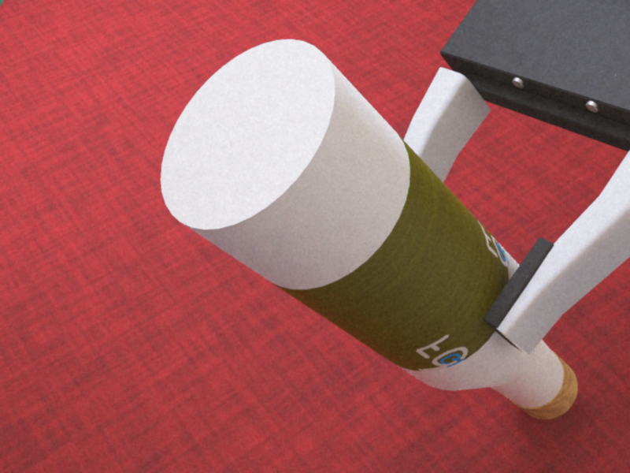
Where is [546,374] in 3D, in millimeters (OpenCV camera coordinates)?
(100, 59, 346)

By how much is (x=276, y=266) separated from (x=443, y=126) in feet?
0.431

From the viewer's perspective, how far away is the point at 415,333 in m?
0.261

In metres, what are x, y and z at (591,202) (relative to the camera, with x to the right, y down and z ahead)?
(0.162, -0.020, 0.472)

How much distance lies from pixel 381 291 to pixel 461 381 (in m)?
0.075

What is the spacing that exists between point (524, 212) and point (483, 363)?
201 millimetres

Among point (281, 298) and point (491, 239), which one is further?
point (281, 298)

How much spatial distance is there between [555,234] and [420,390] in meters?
0.130

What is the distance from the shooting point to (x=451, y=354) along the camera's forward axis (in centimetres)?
27.6

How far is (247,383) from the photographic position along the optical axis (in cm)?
40.3

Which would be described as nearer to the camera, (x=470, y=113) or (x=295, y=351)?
(x=470, y=113)

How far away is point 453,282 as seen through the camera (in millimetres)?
254

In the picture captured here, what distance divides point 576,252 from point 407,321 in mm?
61

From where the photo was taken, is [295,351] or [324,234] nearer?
[324,234]

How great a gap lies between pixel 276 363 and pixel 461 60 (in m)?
0.177

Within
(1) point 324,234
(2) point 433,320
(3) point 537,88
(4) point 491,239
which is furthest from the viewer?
(3) point 537,88

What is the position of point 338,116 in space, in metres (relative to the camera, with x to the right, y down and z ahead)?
(0.006, -0.030, 0.204)

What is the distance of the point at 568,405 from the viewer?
0.370 metres

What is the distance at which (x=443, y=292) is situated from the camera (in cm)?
25.3

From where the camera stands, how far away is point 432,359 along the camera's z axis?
0.910 feet

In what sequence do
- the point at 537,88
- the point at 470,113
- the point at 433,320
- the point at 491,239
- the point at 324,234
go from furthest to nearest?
the point at 470,113 → the point at 537,88 → the point at 491,239 → the point at 433,320 → the point at 324,234

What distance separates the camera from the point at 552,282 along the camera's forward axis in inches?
10.42

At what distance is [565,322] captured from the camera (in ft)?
1.375
